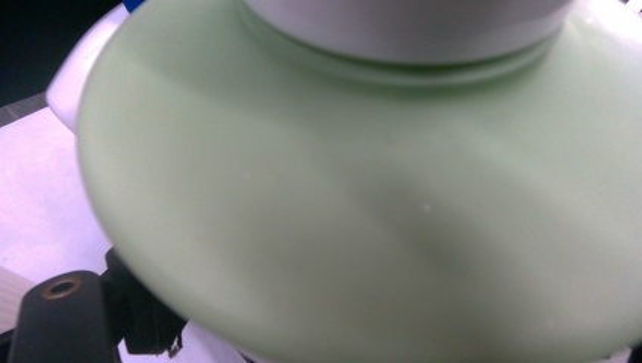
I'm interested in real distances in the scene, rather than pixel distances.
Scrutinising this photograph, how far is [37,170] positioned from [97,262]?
12.7 centimetres

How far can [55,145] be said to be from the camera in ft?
1.080

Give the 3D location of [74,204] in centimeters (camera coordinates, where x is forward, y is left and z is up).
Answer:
(29.4, 22.1, -2.1)

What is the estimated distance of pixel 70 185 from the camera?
0.305m

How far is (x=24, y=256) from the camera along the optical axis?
26.5 centimetres

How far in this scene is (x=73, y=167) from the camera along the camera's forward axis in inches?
12.45

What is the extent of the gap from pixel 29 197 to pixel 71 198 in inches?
1.45

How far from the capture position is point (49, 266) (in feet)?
0.855

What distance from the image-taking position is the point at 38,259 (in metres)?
0.264

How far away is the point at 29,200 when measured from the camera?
29.4 cm

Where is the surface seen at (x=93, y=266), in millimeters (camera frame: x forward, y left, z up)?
(262, 182, -69)

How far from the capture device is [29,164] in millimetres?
315

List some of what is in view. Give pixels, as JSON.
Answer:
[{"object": "green bottle", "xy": [364, 210]}]
